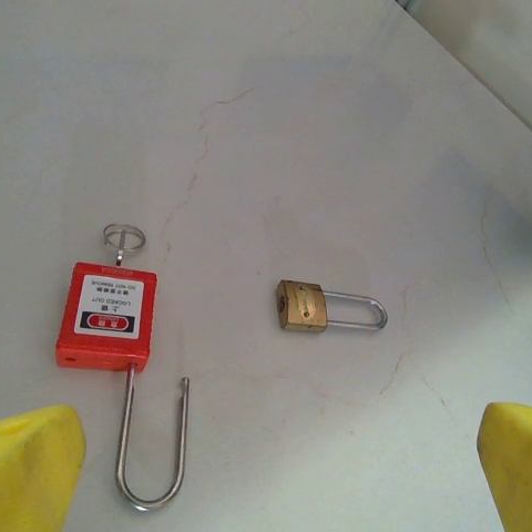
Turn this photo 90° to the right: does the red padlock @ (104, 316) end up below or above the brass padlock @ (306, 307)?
above
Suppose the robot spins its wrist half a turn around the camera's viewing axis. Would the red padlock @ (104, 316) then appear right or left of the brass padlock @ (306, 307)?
right
